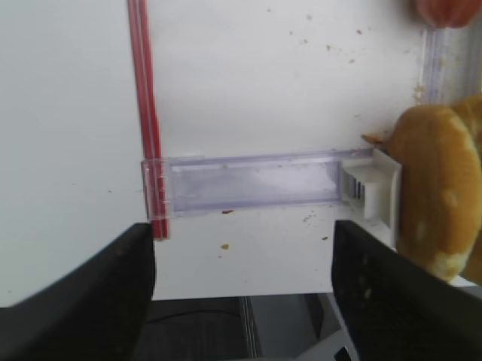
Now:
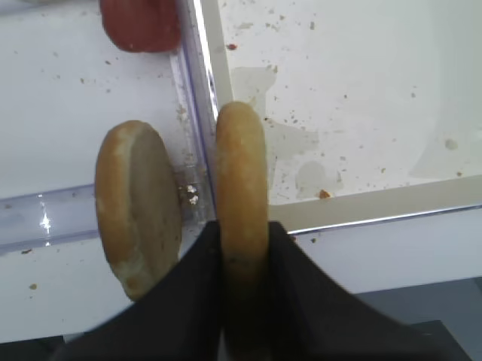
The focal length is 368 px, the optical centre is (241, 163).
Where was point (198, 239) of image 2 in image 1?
on the gripper
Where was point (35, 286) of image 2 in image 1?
[227, 246]
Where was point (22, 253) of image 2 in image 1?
[222, 213]
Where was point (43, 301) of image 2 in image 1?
[230, 262]
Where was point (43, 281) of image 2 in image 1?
[234, 243]
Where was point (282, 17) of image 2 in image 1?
out of view
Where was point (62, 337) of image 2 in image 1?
[240, 298]
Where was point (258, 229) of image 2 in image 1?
moved
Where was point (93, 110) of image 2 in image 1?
[329, 79]
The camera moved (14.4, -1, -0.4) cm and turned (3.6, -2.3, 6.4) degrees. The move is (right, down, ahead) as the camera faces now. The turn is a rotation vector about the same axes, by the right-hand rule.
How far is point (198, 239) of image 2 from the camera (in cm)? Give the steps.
Match in image 1: it moves with the camera, so can't triangulate
Depth by eye ≈ 10.3 cm
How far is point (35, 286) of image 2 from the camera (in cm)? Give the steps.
Match in image 1: (227, 246)
Lens distortion: small
With the camera's turn undone = (227, 246) rotated by (-3.6, 2.3, -6.4) degrees = (252, 271)
Disparity in x = 252 − 35 = 217 px
Pixels from centre = 252 − 241 = 11 px
Depth = (focal length × move right − pixels from centre × move ahead) / disparity = (368 × 14.4 − 11 × (-0.4)) / 217 = (5299.2 − (-4.4)) / 217 = 5303.6 / 217 = 24.4 cm
